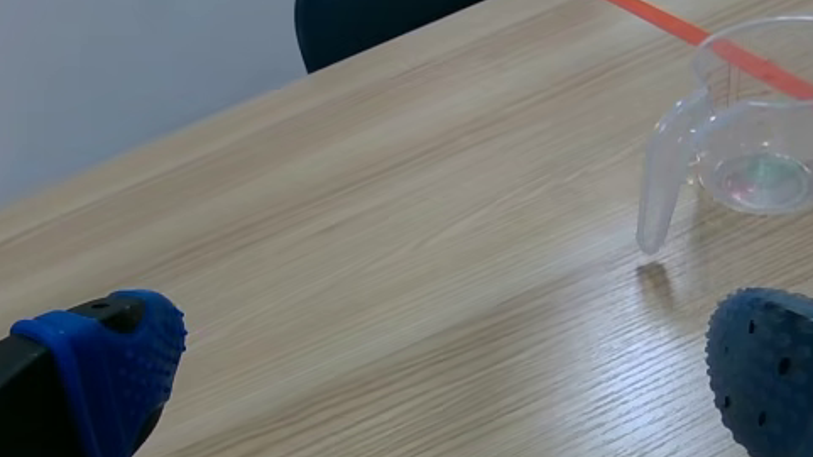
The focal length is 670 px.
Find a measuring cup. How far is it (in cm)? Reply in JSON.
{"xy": [766, 126], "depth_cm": 34.8}
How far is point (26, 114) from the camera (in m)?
0.696
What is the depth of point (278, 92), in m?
0.677
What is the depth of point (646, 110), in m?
0.501
